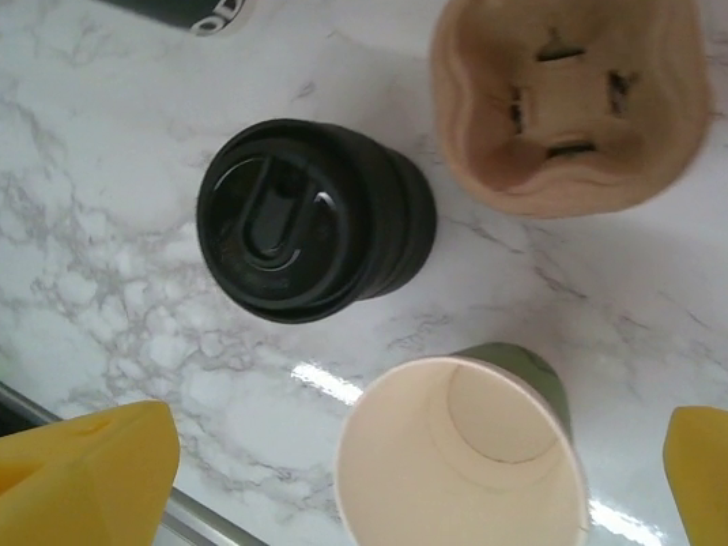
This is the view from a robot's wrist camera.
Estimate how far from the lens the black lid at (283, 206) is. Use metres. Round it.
0.22
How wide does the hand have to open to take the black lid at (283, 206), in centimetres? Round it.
7
